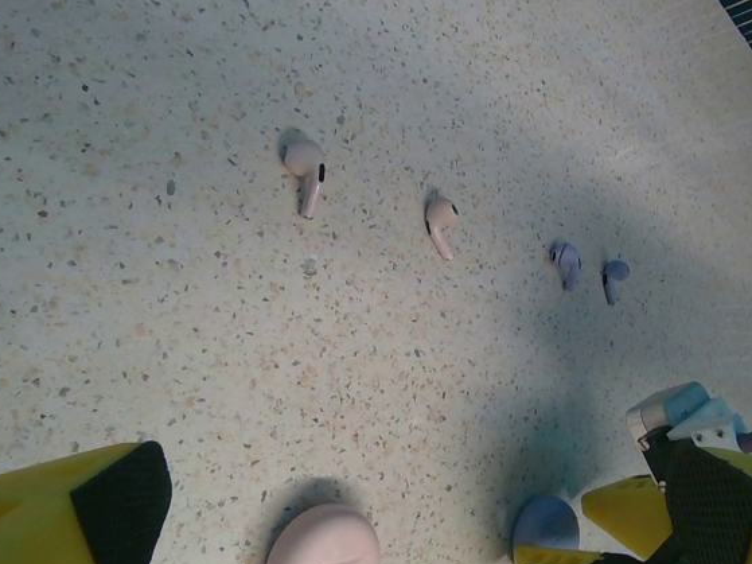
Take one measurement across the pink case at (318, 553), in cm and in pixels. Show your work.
Physical span ≈ 4.6 cm
Edges: (269, 553), (380, 553)
Apparent span = 380 - 269 = 111 px
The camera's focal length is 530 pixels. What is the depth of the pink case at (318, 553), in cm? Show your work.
Distance = focal length · physical span / apparent span = 530 · 4.6 / 111 = 22.0 cm
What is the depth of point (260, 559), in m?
0.205
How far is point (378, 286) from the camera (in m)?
0.251
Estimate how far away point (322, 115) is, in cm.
23.7
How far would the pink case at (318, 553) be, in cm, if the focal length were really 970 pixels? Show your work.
Distance = focal length · physical span / apparent span = 970 · 4.6 / 111 = 40.2 cm
